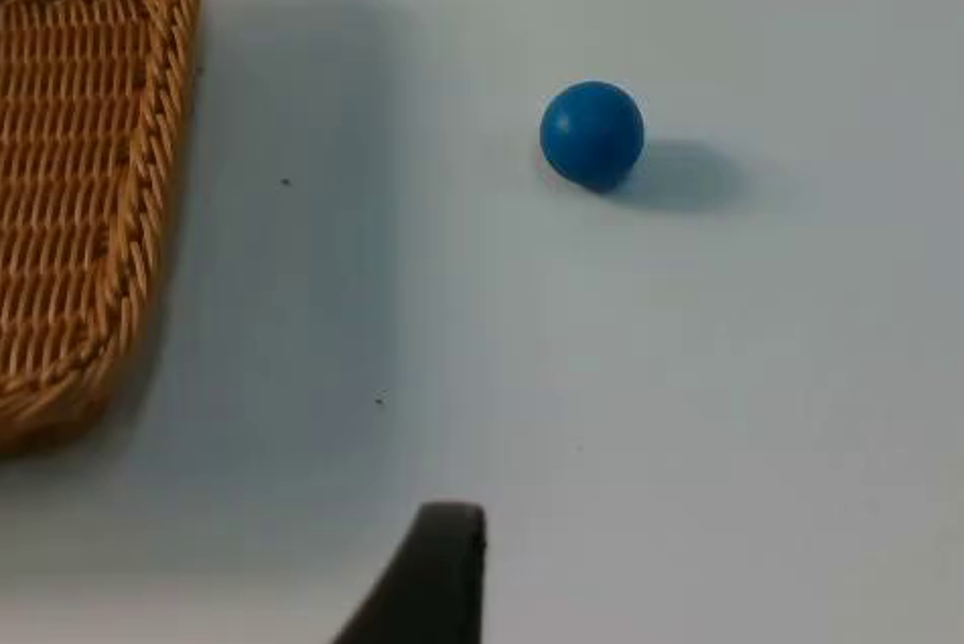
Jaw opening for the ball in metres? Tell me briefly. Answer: A gripper closing on the ball needs an opening of about 0.044m.
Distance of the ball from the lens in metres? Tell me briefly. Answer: The ball has a depth from the camera of 0.501m.
